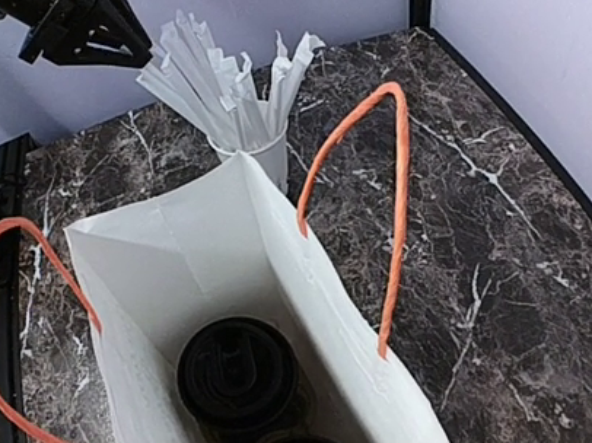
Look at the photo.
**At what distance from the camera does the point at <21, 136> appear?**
roughly 0.773 m

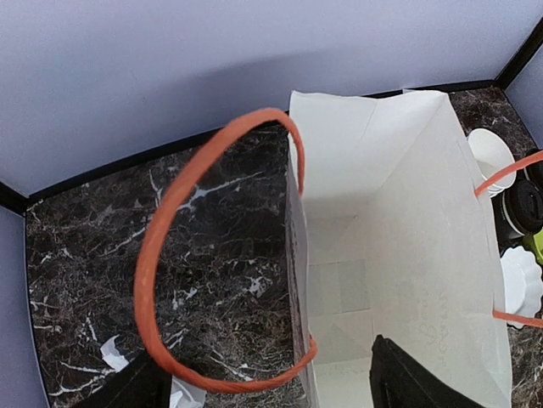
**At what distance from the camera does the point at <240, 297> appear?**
roughly 0.383 m

